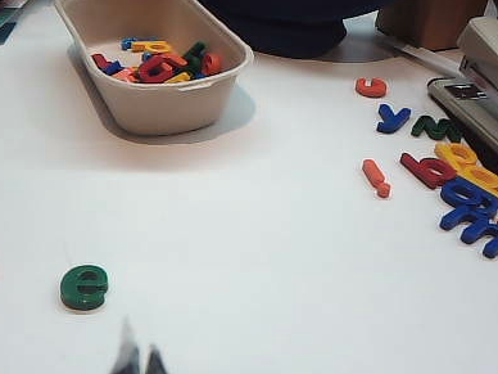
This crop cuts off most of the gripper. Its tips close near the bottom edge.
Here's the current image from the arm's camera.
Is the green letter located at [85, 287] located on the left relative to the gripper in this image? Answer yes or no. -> Yes.
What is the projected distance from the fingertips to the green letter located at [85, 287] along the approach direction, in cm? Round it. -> 14 centimeters.
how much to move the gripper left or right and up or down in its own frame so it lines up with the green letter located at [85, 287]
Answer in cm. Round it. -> 5 centimeters to the left / 12 centimeters down.
